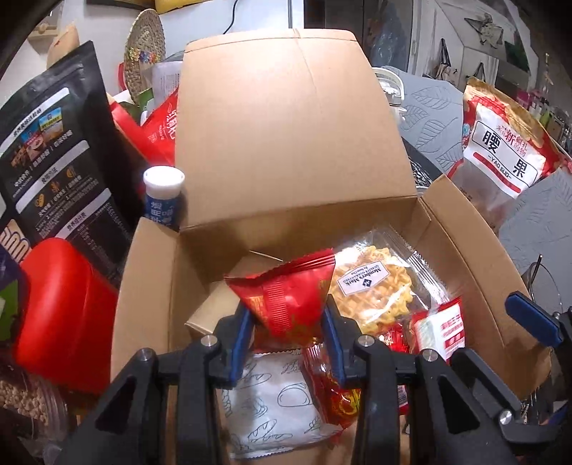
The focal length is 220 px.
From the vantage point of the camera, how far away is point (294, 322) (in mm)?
91

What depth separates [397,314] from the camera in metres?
0.14

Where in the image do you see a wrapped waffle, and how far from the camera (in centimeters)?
(375, 290), 15.6 centimeters

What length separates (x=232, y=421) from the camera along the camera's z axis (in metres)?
0.12

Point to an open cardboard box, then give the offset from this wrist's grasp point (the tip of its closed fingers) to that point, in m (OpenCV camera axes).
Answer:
(293, 143), offset (0.008, -0.122, 0.050)

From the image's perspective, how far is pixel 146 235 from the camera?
0.14 m

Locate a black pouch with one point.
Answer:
(61, 154)

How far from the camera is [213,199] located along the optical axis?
0.566 feet

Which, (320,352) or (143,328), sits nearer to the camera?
(143,328)

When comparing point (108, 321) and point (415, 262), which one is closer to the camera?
point (108, 321)

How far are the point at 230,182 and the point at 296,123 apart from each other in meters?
0.08

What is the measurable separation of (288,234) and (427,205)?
0.474 feet

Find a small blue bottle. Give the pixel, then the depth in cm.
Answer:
(163, 197), 14.3 cm

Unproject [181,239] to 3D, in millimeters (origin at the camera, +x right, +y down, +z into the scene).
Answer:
(-87, -2, 170)

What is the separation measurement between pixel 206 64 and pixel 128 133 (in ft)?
0.41

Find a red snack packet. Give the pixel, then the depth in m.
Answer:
(286, 297), 0.092 m

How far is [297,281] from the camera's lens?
0.09 m

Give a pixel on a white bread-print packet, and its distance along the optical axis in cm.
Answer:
(272, 401), 12.5 cm

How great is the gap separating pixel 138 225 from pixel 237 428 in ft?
0.54

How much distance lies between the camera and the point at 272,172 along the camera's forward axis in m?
0.18

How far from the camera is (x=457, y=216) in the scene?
0.500ft

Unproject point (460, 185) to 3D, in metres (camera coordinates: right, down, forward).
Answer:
(0.242, -0.078, 0.222)
